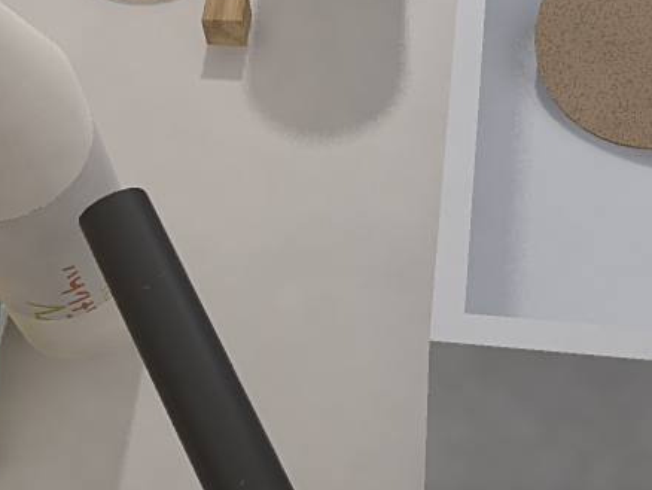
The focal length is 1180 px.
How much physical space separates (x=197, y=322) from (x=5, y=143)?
80mm

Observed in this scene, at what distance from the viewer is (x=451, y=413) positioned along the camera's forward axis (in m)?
0.323

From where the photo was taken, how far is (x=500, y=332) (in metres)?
0.282

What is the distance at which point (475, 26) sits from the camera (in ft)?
1.068

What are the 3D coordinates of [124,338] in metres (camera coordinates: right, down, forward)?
(-0.080, 0.037, 0.468)

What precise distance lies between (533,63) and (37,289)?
24.1 centimetres

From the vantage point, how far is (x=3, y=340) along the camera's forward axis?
1.567 ft

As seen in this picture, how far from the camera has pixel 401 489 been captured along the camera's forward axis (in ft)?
1.441

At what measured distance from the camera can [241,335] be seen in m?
0.472

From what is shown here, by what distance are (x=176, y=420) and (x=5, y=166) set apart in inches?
3.69

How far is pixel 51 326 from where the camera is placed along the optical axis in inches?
17.38

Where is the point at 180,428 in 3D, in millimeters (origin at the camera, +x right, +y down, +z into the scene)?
(-39, 49, 320)

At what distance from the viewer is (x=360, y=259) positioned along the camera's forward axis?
48.5cm

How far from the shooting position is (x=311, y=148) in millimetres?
512

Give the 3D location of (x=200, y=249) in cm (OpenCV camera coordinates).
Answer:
(-5.2, 0.2, 49.2)
